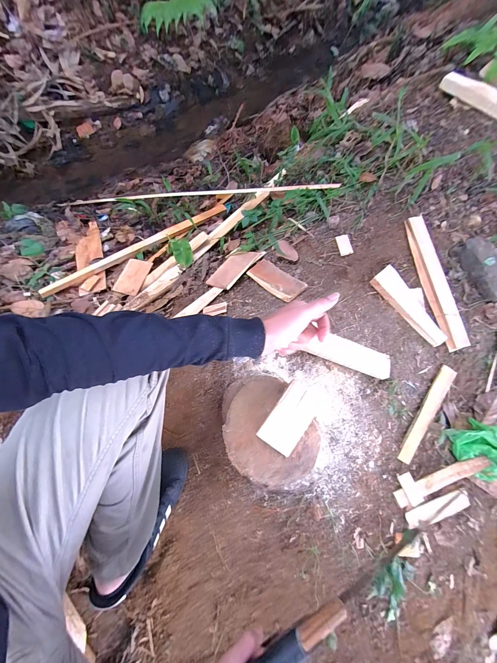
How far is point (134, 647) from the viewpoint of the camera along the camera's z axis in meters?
0.493

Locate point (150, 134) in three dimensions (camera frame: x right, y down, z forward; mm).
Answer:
(-655, -1309, 1692)

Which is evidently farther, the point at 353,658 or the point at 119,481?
the point at 353,658

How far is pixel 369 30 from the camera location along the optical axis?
164.4cm

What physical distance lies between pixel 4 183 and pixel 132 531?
198.1cm

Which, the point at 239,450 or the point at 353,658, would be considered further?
the point at 353,658

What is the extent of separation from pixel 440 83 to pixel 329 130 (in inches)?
15.05

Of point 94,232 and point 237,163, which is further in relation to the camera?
point 237,163

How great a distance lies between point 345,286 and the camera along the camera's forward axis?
0.746 m

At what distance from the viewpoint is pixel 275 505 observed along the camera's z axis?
578mm

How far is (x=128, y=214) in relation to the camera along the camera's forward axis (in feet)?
3.943

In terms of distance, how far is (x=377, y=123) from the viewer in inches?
33.95

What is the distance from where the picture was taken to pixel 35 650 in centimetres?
27.2

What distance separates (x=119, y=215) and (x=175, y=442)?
1.098 m

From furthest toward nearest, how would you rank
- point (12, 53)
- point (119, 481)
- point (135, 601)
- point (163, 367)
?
point (12, 53) → point (135, 601) → point (119, 481) → point (163, 367)

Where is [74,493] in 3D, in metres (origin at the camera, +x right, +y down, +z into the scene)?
(-0.231, 0.215, 0.331)

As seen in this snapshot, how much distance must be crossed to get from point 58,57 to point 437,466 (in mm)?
2894

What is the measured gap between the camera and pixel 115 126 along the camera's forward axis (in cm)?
175.8

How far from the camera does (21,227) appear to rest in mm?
1058

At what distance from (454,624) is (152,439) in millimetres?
906

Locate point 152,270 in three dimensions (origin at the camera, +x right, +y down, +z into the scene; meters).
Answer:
(-0.386, -0.243, 1.008)

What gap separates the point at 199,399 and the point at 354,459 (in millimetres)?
409

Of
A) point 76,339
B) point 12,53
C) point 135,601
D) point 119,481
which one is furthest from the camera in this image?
point 12,53
